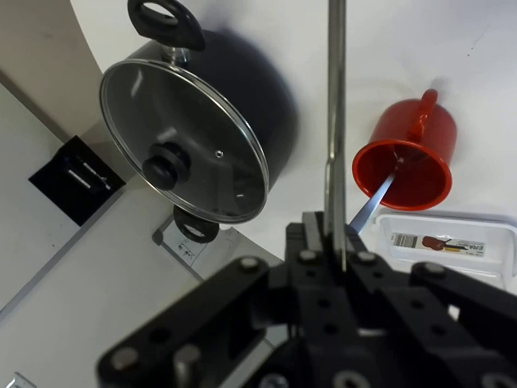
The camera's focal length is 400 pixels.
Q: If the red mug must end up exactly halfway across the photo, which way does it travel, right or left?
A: left
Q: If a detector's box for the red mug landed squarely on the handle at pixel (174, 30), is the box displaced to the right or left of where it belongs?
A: left
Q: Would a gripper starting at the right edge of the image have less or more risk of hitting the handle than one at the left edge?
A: less
